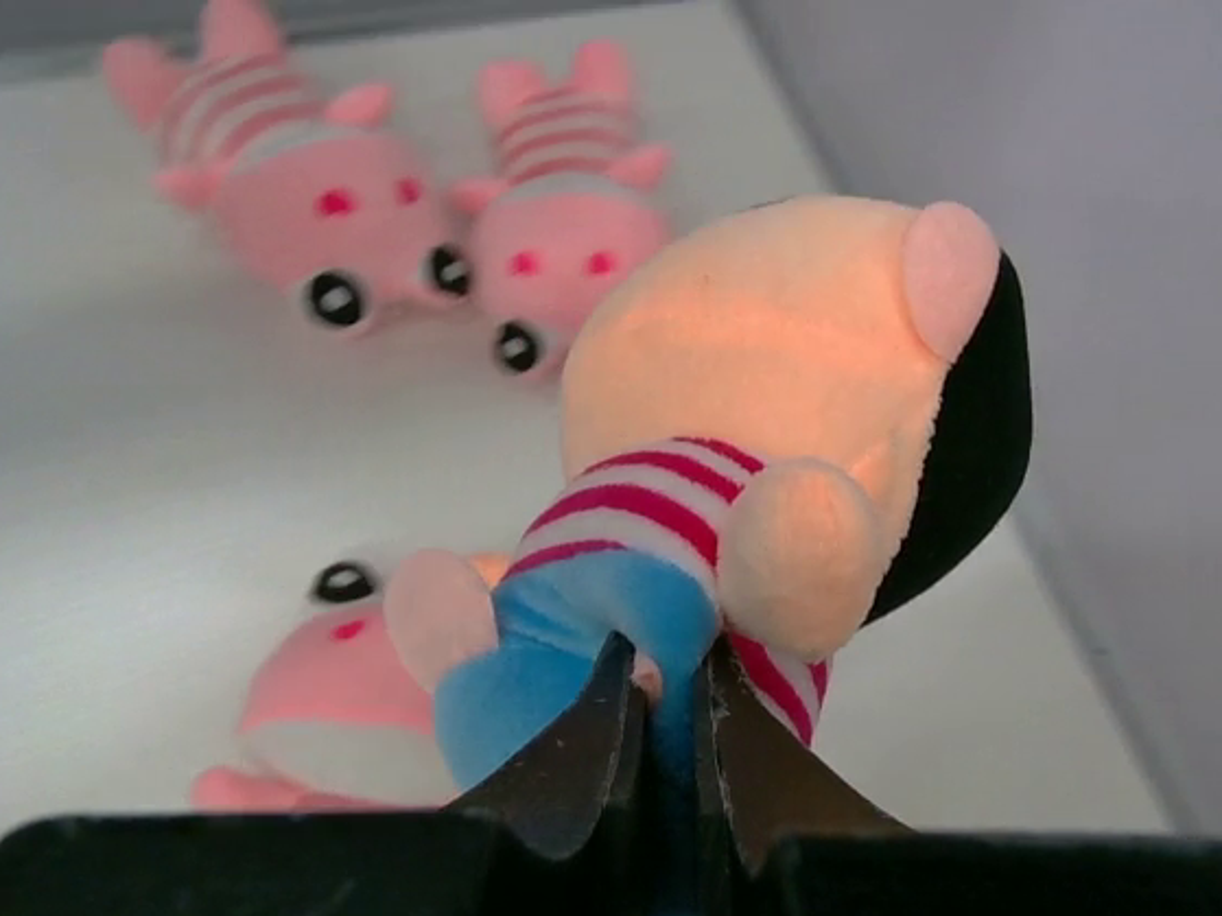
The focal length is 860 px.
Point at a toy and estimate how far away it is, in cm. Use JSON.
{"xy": [569, 219], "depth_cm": 45.8}
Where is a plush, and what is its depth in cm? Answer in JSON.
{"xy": [335, 733], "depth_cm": 35.2}
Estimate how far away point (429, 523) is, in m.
0.470
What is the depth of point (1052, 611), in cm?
56.3
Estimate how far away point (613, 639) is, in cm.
13.1
